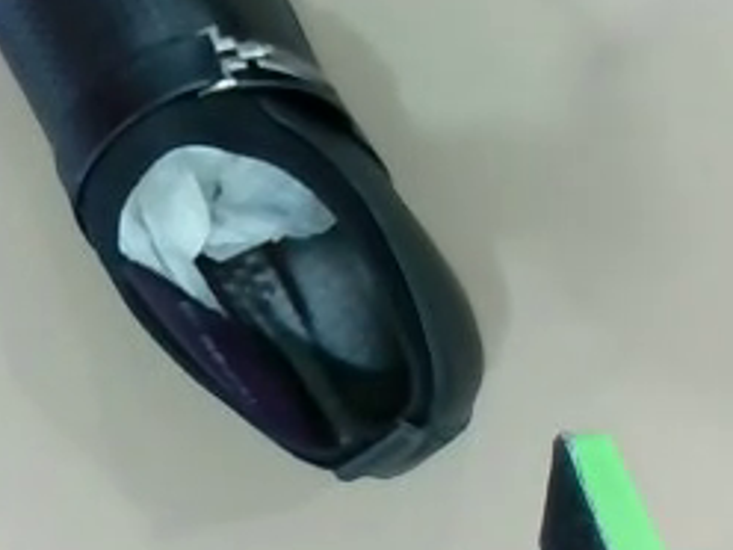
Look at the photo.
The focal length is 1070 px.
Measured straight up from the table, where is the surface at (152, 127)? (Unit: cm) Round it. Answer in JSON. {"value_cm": 9}
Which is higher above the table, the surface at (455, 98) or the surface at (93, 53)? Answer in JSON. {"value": "surface at (93, 53)"}
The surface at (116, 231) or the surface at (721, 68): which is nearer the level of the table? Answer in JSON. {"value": "surface at (721, 68)"}
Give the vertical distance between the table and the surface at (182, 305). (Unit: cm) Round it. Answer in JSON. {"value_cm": 8}
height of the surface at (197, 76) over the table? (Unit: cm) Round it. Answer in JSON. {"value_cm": 8}
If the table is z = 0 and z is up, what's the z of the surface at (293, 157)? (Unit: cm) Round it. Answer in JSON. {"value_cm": 8}
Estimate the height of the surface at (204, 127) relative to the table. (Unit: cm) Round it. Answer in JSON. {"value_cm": 9}
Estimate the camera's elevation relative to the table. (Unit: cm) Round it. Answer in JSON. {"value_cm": 37}
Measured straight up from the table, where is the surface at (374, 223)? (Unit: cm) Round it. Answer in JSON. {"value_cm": 7}
